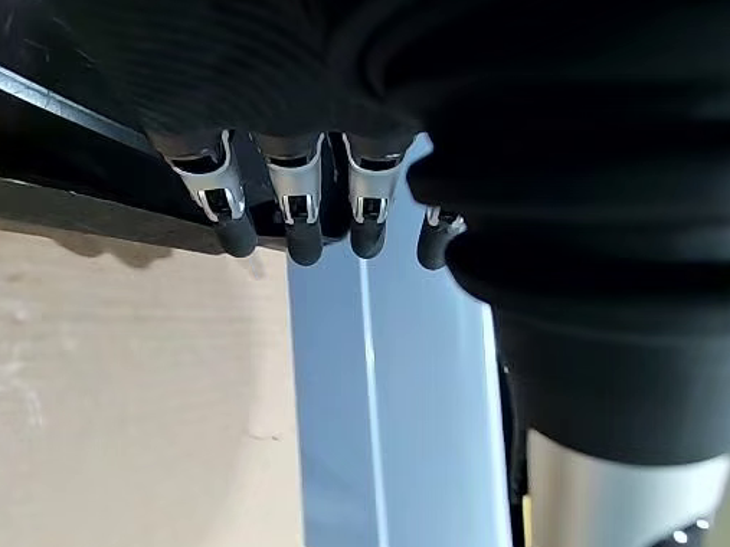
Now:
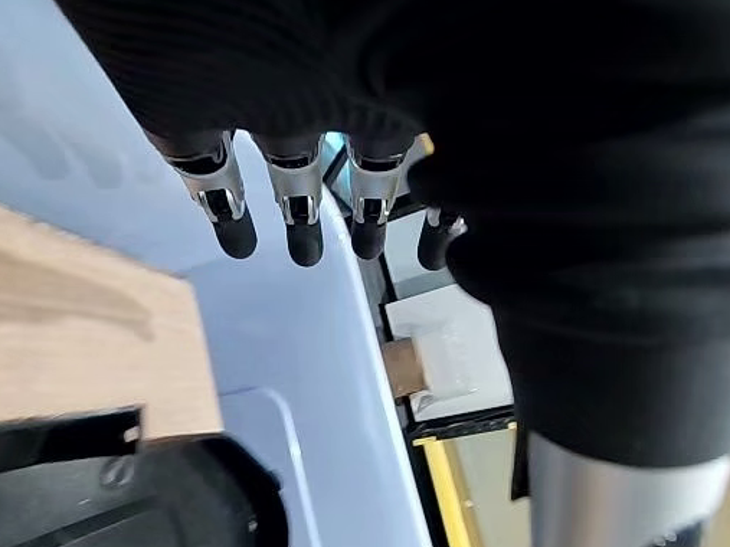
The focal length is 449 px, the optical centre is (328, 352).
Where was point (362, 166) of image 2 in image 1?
on the gripper
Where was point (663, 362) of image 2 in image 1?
on the gripper
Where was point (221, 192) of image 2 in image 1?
on the gripper
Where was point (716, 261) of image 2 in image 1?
on the gripper
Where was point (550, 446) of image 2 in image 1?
on the gripper
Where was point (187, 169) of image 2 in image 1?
on the gripper
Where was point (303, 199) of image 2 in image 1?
on the gripper
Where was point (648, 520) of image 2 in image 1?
on the gripper
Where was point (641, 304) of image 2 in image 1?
on the gripper
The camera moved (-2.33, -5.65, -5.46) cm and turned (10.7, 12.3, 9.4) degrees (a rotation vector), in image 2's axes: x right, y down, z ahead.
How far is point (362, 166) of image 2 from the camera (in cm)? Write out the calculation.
In image 1: it moves with the camera, so can't triangulate
Estimated depth ≈ 14.3 cm
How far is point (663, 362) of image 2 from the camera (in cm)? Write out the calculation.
In image 1: it moves with the camera, so can't triangulate
Estimated depth ≈ 5.0 cm
